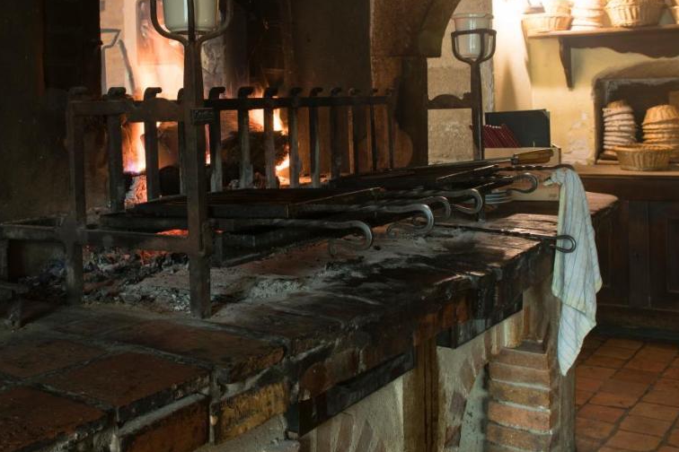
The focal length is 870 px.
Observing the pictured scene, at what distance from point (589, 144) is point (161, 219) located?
17.0 ft

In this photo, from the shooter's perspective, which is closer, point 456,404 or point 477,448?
point 456,404

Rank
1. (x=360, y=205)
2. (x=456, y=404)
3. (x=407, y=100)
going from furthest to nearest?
(x=407, y=100)
(x=456, y=404)
(x=360, y=205)

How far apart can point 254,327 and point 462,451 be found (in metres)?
2.29

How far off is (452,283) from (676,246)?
3.81 metres

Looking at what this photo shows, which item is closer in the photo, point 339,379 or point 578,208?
point 339,379

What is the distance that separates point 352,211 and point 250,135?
134cm

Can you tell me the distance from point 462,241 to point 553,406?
2.97 feet

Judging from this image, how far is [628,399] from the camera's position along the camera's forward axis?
512 cm

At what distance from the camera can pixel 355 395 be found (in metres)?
2.42

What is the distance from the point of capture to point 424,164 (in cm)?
475

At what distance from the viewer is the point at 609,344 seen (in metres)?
6.20

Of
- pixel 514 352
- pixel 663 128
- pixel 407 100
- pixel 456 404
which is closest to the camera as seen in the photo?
pixel 456 404

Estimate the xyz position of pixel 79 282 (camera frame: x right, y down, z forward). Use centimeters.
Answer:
(-74, 16, 245)

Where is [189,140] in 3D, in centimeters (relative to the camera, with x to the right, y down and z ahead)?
(-38, -22, 216)

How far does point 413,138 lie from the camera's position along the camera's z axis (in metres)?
4.77

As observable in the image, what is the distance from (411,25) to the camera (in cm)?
463

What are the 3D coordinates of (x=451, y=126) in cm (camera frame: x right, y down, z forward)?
(76, -68, 590)

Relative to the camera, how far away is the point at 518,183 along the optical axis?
15.2 ft

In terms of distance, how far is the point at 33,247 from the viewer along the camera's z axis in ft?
9.34

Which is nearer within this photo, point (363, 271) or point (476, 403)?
point (363, 271)

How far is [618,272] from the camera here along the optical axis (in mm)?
6202

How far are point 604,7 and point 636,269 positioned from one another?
1996mm
